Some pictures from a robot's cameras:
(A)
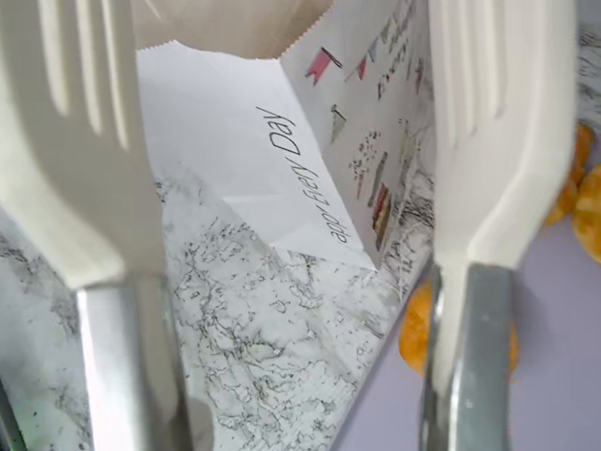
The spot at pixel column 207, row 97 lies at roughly 25 cm from the camera.
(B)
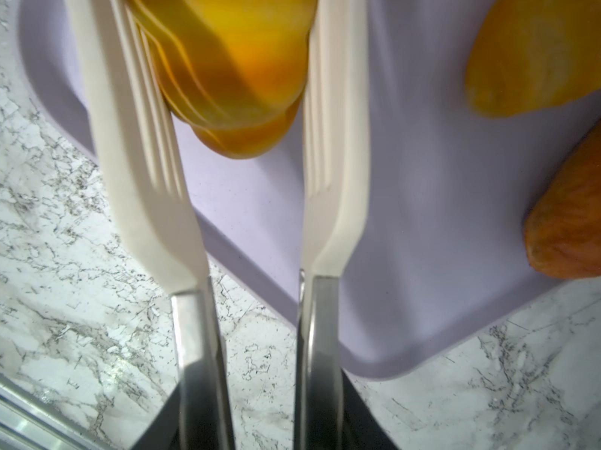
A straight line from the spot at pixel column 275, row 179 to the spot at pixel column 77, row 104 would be 9 cm long.
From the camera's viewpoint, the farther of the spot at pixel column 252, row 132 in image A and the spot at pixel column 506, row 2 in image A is the spot at pixel column 252, row 132 in image A.
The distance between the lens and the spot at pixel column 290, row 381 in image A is 43 cm.
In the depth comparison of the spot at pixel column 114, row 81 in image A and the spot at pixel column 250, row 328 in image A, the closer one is the spot at pixel column 114, row 81 in image A.
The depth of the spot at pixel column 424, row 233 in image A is 43 cm.
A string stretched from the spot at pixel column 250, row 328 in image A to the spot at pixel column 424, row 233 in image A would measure 18 cm.
